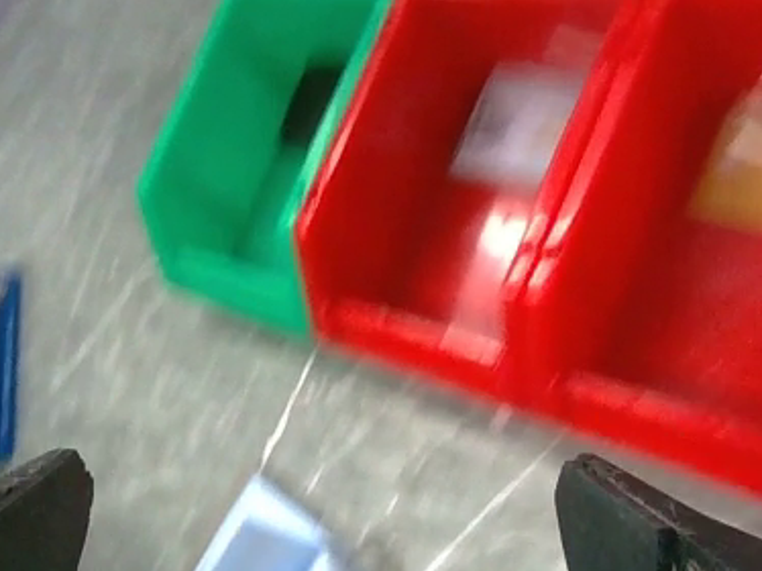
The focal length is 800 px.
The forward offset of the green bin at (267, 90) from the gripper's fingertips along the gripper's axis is 35 centimeters.
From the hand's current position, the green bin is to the left.
